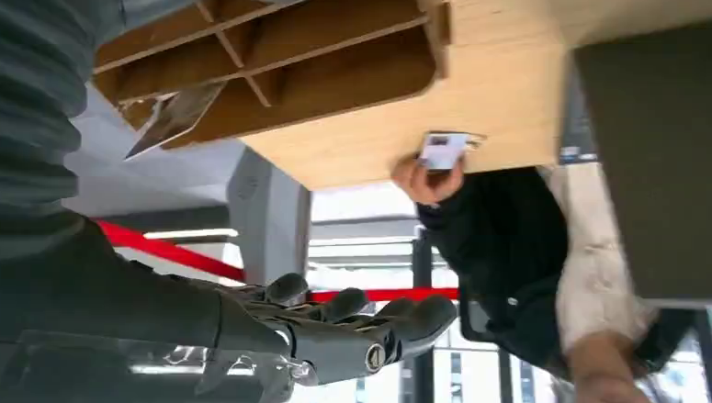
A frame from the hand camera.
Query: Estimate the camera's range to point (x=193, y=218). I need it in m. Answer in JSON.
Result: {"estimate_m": 3.49}
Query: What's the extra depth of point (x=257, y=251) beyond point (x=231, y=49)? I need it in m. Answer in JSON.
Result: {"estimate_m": 1.14}
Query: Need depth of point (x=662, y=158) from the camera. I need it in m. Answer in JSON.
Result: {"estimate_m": 0.26}
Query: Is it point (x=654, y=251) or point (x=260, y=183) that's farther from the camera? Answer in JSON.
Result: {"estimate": "point (x=260, y=183)"}
